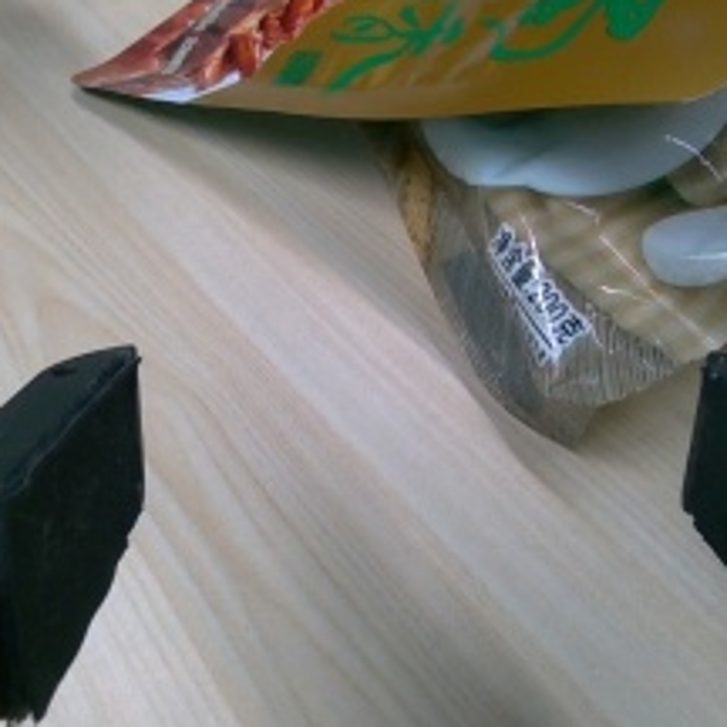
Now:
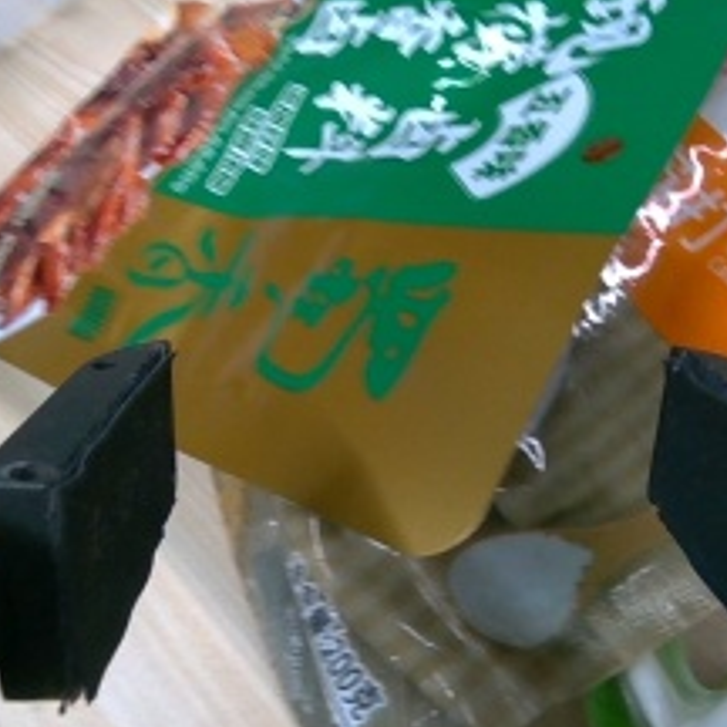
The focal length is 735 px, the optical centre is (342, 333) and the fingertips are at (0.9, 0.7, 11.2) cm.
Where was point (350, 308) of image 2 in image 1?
[580, 8]
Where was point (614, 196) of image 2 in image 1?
out of view
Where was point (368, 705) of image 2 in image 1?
[572, 332]
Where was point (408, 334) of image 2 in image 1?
[640, 7]
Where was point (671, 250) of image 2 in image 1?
out of view
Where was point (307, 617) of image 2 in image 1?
[510, 277]
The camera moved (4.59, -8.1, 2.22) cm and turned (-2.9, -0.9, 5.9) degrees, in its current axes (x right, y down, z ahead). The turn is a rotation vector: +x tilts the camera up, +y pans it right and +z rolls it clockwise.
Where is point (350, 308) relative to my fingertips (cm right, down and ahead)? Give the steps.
Same point in image 1: (580, 8)
Lens distortion: small
Corrected for the turn = (580, 8) rotated by (2.9, 0.9, -5.9) degrees = (561, -64)
Parallax in y = -64 - 308 = -372 px
Pixels from centre = -64 - 333 = -397 px
Depth = (focal length · move down - pixels from centre · move ahead) / parallax = (735 · (-8.1) - (-397) · 2.22) / (-372) = (-5953.5 - (-881.34)) / (-372) = -5072.16 / (-372) = 13.6 cm
Right of the camera = (x - centre x) · depth / focal length = (350 - 342) · 13.6 / 735 = 0.1 cm
Down from the camera = (y - centre y) · depth / focal length = (308 - 333) · 13.6 / 735 = -0.5 cm
Offset = (right, down, depth) - fingertips = (0.1, -0.5, 13.6) - (0.9, 0.7, 11.2) = (-0.8, -1.2, 2.4) cm
If I closed now, would that point be between the fingertips? no
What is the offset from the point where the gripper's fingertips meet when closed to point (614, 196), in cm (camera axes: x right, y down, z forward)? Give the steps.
Same point in image 1: out of view, so can't triangulate
Depth ≈ 12.3 cm
Right of the camera = (x - centre x) · depth / focal length = (614 - 342) · 12.3 / 735 = 4.6 cm
Down from the camera = (y - centre y) · depth / focal length = (196 - 333) · 12.3 / 735 = -2.3 cm
Offset = (right, down, depth) - fingertips = (4.6, -2.3, 12.3) - (0.9, 0.7, 11.2) = (3.7, -3.0, 1.1) cm
If I closed now, would that point be between the fingertips? no
